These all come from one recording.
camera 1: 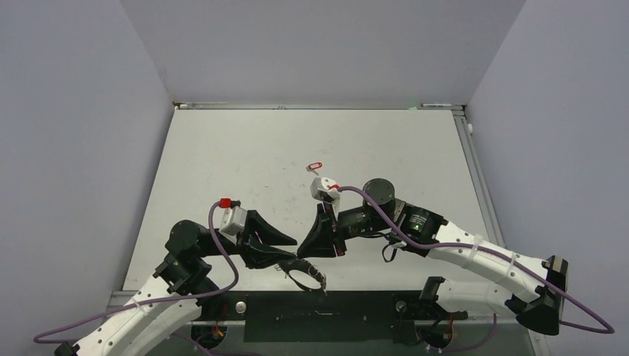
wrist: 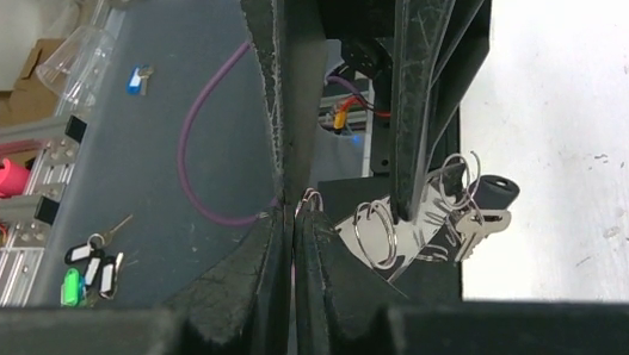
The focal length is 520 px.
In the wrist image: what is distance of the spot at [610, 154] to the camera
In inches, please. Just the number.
16.1
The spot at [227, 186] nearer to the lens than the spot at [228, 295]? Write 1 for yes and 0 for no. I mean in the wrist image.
0
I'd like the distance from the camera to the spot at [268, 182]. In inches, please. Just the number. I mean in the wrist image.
21.1
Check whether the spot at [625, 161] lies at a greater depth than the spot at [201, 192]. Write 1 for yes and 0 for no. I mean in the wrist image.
0
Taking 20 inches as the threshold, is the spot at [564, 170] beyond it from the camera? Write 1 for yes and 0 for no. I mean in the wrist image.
0
